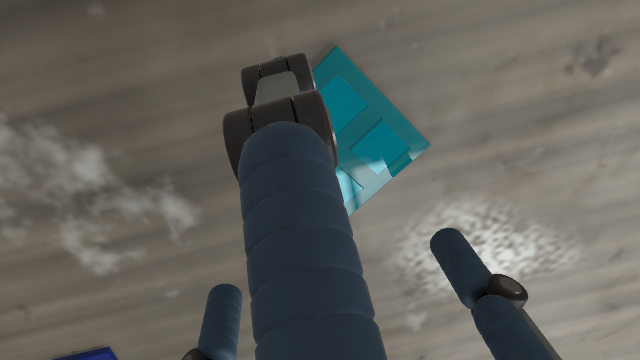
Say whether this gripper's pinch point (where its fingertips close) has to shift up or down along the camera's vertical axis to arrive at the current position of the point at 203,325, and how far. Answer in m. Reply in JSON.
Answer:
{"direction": "down", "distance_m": 0.043}

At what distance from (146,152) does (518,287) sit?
0.575ft

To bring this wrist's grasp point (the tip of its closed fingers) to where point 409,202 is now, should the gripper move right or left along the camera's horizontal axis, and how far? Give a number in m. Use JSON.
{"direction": "right", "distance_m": 0.049}

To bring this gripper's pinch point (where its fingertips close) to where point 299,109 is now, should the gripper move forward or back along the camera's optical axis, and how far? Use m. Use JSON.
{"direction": "back", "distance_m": 0.105}

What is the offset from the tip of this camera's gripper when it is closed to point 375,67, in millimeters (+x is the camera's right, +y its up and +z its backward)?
(25, 71, -21)

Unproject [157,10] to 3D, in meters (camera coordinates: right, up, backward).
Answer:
(-0.069, 0.072, -0.176)

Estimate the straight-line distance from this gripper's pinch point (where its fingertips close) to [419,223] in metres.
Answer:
0.087

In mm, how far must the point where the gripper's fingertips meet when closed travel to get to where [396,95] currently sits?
75

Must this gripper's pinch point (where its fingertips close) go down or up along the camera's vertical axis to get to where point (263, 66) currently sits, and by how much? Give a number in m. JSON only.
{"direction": "up", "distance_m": 0.047}

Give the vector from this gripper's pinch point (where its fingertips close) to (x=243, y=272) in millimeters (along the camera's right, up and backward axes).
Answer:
(-46, -37, -70)

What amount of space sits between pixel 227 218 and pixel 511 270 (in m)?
0.178

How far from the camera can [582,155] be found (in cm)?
23.0

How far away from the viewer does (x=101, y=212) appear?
0.218 metres

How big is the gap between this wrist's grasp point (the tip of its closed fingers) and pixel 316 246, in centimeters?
12.3

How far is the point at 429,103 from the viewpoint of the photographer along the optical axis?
20.7cm

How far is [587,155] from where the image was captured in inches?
9.05

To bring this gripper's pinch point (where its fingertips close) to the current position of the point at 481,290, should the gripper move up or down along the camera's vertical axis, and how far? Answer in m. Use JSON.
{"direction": "down", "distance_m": 0.024}

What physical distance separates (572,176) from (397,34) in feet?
0.435

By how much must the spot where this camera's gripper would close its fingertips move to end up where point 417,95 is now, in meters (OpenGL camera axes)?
(0.047, 0.059, -0.029)

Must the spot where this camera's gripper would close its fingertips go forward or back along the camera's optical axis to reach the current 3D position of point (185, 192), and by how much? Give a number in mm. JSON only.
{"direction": "forward", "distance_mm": 42}
